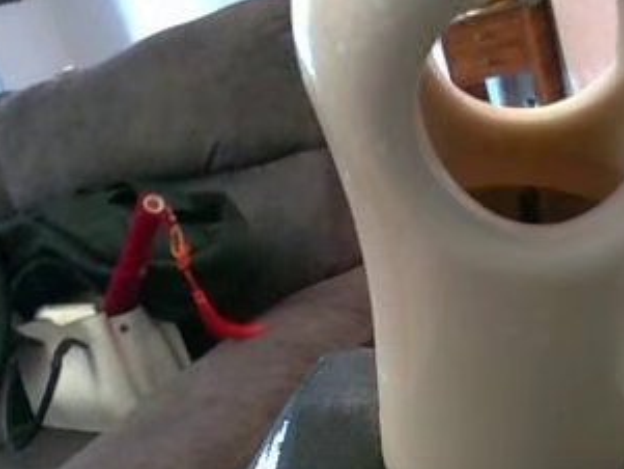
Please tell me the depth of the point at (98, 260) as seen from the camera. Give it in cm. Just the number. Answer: 113.0
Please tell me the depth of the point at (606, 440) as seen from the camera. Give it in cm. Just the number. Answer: 6.1
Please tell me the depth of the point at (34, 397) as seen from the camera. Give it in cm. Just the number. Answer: 122.8
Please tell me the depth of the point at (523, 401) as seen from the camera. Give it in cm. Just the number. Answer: 5.7
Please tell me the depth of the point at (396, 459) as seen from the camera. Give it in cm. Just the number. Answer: 6.4
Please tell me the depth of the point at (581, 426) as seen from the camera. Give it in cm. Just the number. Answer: 5.9
